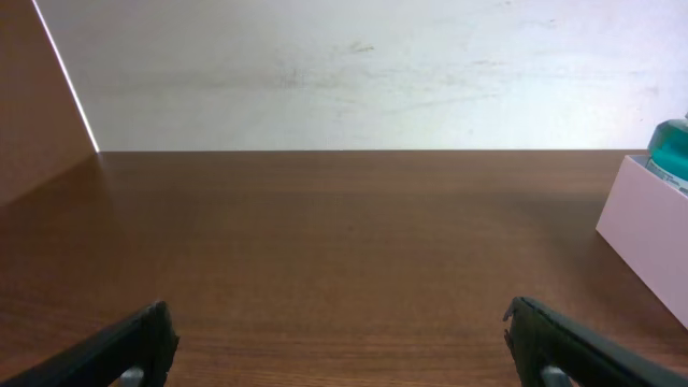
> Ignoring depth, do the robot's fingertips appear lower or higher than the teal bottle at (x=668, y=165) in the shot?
The robot's fingertips are lower in the shot.
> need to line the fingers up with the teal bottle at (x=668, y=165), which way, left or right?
Right, I think.
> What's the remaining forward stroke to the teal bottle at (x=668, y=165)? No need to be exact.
Something like 9in.
